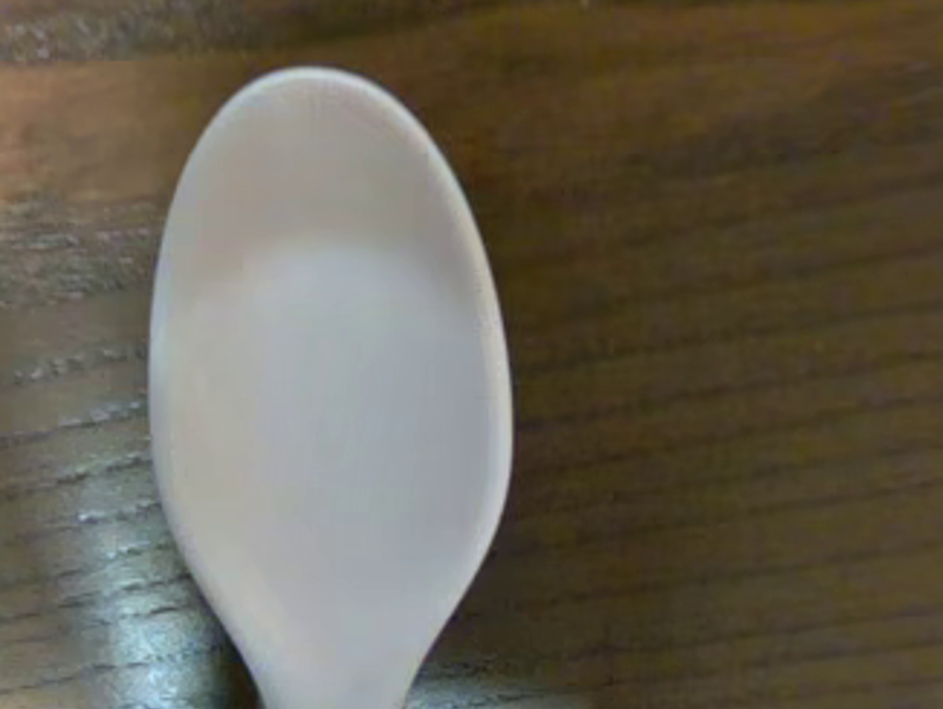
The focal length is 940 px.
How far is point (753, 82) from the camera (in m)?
0.085
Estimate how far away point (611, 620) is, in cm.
9.8
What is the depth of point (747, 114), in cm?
8.5
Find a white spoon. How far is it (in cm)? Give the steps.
Position in the image: (328, 334)
Edge pixels: (177, 539), (490, 539)
Apparent size = 490 − 177 = 313 px
Real size ≈ 3.1 cm
Distance from the camera = focal length × real size / apparent size = 940 × 3.1 / 313 = 9.3 cm
